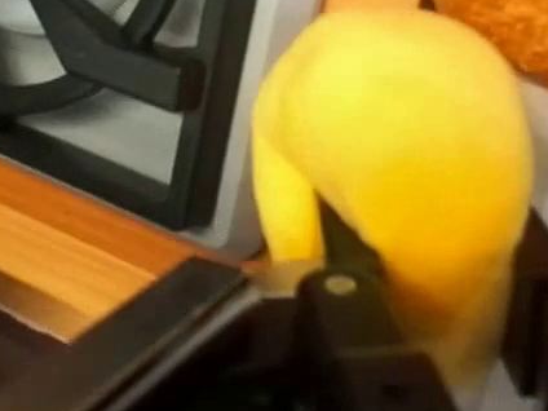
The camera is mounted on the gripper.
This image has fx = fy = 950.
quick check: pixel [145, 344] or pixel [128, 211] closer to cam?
Pixel [145, 344].
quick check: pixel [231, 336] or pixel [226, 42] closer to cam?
Pixel [231, 336].
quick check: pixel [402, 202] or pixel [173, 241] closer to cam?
Pixel [402, 202].
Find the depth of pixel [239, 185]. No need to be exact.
Approximately 21cm.
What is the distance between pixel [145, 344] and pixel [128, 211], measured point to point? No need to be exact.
Approximately 11cm.
